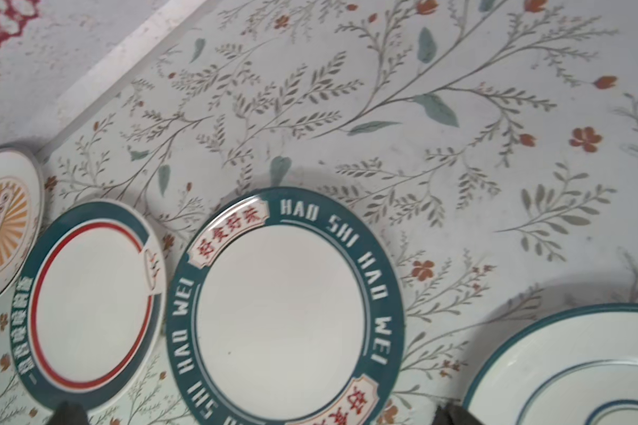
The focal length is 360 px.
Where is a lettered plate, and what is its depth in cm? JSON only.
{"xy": [286, 312], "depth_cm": 27.0}
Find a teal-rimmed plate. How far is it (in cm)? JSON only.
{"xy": [91, 285], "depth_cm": 34.2}
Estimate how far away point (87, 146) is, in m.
0.399
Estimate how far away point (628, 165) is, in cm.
21.9
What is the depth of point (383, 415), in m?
0.234
